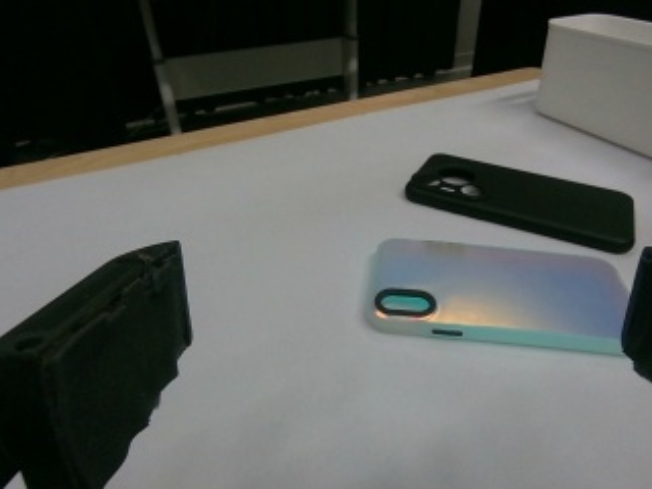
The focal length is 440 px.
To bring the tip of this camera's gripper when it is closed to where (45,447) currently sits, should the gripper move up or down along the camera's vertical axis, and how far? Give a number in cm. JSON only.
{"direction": "down", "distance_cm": 1.9}

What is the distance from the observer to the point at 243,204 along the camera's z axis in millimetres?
345

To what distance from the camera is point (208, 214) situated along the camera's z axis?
334 millimetres

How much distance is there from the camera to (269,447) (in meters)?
0.187

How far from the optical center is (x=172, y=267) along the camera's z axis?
0.086 meters

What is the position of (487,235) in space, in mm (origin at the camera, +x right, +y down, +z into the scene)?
(113, -6, 301)

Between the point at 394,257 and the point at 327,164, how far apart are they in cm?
15.3

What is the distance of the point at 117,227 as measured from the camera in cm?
32.5

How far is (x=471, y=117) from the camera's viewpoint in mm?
477

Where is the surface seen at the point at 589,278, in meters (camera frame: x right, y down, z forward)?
(0.162, 0.021, 0.257)

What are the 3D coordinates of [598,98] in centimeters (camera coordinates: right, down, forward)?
(26.5, -14.2, 40.7)

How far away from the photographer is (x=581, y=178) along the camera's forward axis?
0.361 m

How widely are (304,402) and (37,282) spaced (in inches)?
7.39

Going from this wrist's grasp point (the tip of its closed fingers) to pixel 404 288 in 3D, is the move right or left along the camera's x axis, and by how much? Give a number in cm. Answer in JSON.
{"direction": "right", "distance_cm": 2.5}

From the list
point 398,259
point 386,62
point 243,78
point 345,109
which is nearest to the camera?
point 398,259

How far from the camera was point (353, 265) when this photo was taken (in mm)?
280

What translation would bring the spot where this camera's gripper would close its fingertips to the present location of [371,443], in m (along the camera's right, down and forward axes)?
(0.000, 0.077, 0.074)

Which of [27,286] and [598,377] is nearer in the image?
[598,377]

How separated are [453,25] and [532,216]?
8.368ft

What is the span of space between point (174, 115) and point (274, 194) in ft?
4.806

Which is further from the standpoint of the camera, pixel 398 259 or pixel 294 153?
pixel 294 153

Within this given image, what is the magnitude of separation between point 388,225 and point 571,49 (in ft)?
0.930

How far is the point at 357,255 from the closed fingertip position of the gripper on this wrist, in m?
0.176

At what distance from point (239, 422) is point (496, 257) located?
0.177 metres

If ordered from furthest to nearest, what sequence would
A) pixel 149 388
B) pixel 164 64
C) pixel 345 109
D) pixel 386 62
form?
pixel 386 62 → pixel 164 64 → pixel 345 109 → pixel 149 388

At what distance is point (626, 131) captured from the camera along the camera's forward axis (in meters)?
0.394

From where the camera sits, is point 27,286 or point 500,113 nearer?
point 27,286
